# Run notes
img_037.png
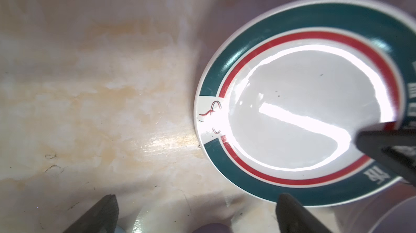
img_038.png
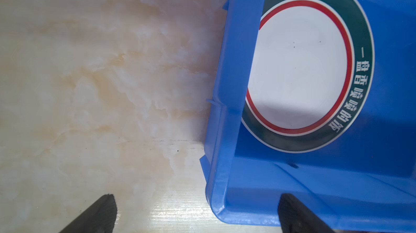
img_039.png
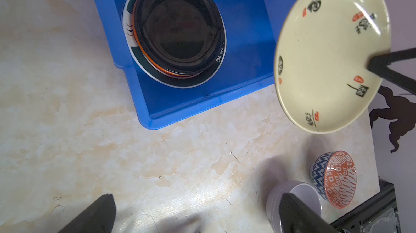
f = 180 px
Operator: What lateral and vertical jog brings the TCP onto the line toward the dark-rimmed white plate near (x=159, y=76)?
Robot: 53 mm left; 4 mm up.
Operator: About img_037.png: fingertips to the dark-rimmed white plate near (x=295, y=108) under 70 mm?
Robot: No.
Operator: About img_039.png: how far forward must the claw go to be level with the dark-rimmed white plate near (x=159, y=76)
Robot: 210 mm.
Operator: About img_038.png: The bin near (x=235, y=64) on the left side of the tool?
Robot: No.
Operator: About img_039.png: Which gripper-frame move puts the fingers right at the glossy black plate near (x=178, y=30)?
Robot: 25 mm left; 63 mm up; 263 mm forward.
